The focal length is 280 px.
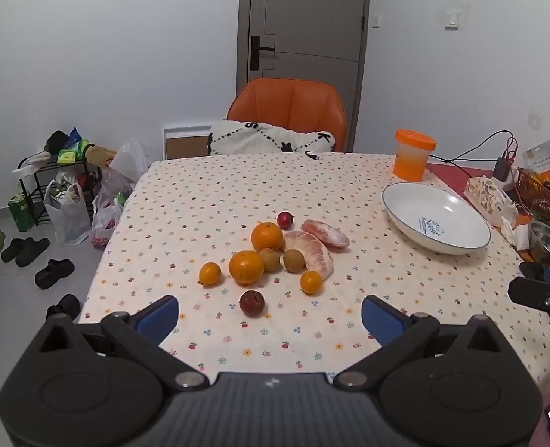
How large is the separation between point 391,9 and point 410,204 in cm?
155.2

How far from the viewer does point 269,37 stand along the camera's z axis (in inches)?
58.20

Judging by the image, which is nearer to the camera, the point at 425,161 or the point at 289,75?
the point at 425,161

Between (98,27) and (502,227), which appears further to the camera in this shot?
(98,27)

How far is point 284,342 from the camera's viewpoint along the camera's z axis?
0.249m

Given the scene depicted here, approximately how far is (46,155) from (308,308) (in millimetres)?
1975

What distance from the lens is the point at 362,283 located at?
0.319 meters

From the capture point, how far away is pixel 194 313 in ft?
0.886

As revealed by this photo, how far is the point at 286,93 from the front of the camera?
105.4cm

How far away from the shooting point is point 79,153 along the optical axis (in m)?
1.427

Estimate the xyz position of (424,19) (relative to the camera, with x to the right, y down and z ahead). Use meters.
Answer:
(0.778, -1.068, 0.997)

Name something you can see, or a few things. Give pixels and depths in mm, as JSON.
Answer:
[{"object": "orange chair", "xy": [286, 111], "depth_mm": 1075}, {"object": "orange-lidded jar", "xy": [412, 155], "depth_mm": 565}, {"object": "white plate", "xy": [436, 218], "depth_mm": 449}]

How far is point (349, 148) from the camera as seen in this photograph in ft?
6.653

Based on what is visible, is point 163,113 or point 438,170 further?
point 163,113

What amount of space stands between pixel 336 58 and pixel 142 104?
131.8 centimetres

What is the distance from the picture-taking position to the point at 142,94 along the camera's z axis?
1494 mm

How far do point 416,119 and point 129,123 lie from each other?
5.696ft

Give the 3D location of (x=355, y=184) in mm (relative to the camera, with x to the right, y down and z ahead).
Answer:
(166, -82, 555)
